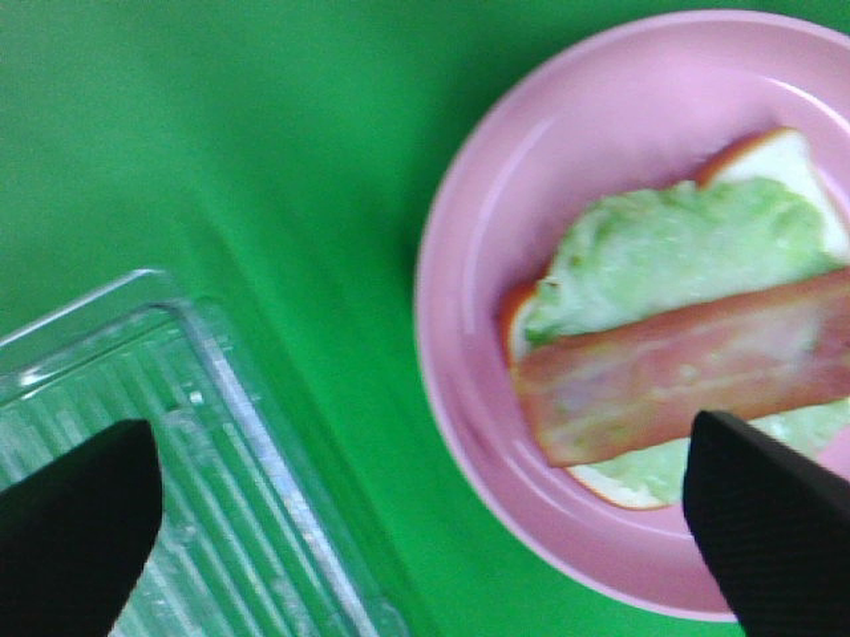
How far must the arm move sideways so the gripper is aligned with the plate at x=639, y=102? 80 mm to the right, roughly.
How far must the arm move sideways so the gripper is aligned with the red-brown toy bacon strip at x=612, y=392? 68 mm to the right, roughly.
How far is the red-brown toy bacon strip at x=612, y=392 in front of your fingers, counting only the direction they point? About 100 mm, forward only.
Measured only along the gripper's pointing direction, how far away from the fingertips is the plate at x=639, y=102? Still 141 mm.
